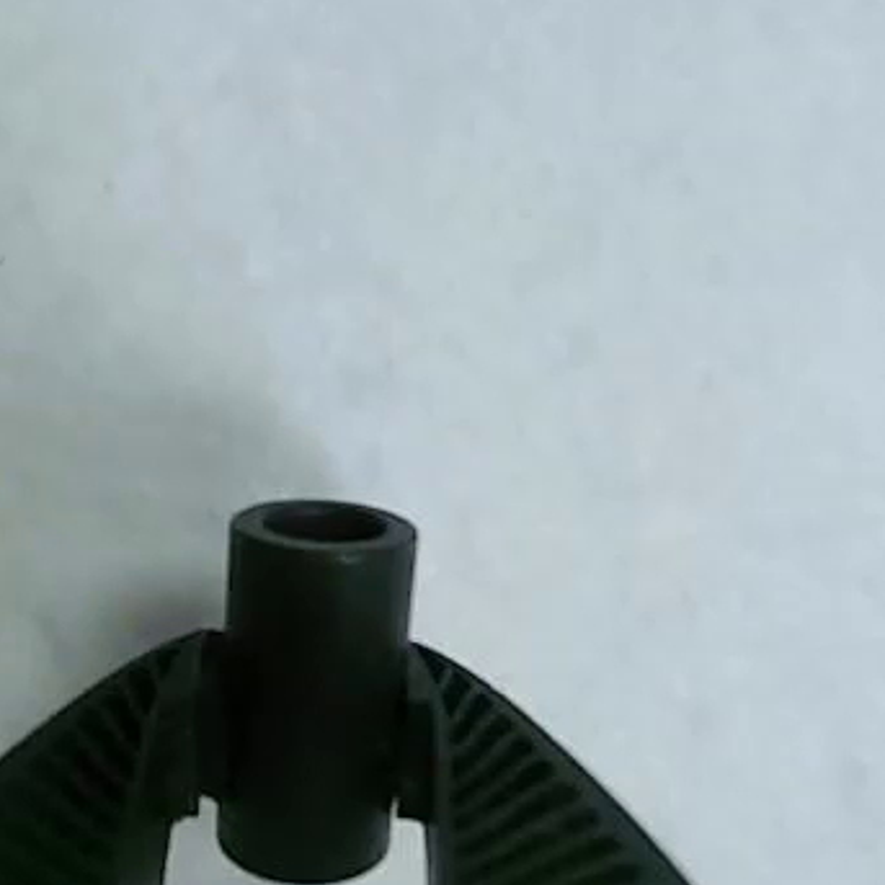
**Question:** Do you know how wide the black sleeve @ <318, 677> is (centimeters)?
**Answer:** 1.9 centimetres.

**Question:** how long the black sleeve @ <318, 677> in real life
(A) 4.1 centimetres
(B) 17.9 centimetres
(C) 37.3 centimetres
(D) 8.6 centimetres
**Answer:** (A)

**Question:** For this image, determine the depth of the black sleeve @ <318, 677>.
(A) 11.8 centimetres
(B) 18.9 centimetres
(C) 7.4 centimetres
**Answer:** (A)

